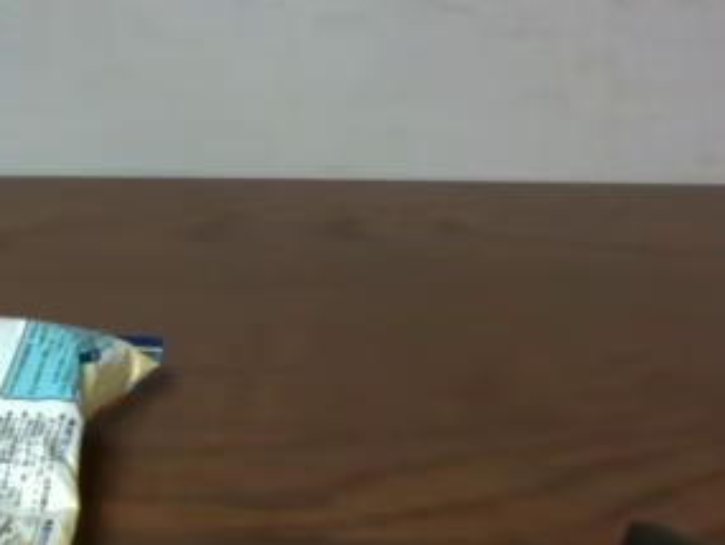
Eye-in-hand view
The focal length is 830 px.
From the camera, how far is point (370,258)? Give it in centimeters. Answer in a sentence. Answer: It's 50.9 cm away.
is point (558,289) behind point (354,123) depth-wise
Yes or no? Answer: No.
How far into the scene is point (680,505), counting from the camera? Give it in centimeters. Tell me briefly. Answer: Around 35.4 cm.
